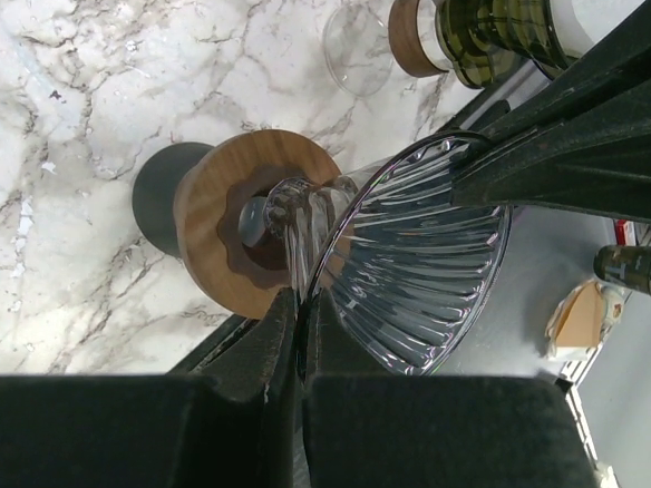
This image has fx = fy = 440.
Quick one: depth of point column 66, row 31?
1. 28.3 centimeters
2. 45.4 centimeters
1.

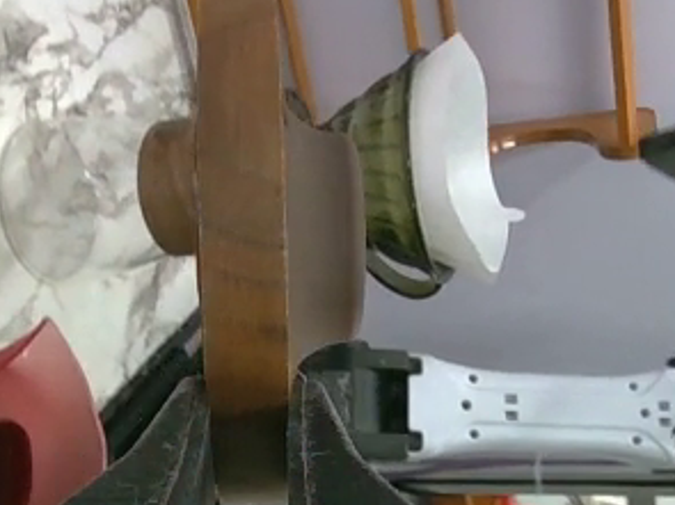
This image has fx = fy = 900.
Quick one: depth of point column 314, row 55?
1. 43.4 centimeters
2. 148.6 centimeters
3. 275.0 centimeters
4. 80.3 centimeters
4.

